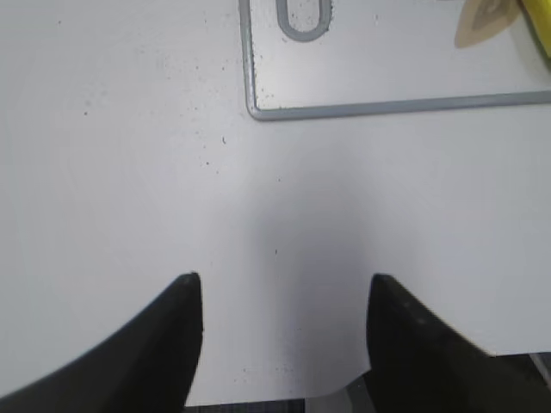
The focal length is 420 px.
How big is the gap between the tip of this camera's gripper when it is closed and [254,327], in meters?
0.226

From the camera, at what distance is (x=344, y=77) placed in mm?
313

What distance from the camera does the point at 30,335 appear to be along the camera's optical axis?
339 millimetres

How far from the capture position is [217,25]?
1.035 ft

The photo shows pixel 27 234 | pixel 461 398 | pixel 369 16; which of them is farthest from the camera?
pixel 27 234

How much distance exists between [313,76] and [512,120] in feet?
0.494

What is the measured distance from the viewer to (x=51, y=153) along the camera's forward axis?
328 mm

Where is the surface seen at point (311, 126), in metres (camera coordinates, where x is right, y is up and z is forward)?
(0.025, 0.051, 0.320)

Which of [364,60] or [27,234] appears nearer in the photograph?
[364,60]

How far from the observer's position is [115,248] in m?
0.332

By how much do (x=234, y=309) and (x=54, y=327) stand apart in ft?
0.471

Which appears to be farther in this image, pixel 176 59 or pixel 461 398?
pixel 176 59

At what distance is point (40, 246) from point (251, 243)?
16.5 cm

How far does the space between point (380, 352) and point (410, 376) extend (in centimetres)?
2.0

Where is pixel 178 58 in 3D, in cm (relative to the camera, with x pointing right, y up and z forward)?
(-7.5, 10.3, 31.9)

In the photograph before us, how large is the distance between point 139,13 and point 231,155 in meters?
0.125

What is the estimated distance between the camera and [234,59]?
0.317 meters

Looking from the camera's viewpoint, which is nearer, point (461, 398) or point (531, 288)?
point (461, 398)

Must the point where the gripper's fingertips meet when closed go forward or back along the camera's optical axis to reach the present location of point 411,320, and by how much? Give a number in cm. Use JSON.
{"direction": "back", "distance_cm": 2.9}

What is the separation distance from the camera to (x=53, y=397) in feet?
0.209

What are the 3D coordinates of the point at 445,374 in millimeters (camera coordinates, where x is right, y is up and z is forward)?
(28, -31, 72)

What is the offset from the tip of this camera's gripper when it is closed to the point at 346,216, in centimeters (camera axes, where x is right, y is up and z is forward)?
(5.0, 1.5, 20.4)

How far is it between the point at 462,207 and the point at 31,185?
1.087ft

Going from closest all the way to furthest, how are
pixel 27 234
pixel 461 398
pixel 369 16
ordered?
pixel 461 398 → pixel 369 16 → pixel 27 234

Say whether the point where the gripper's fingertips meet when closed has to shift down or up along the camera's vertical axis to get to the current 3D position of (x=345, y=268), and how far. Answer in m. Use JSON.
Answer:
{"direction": "down", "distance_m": 0.025}

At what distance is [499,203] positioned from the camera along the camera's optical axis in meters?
0.320

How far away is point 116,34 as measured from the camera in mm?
319
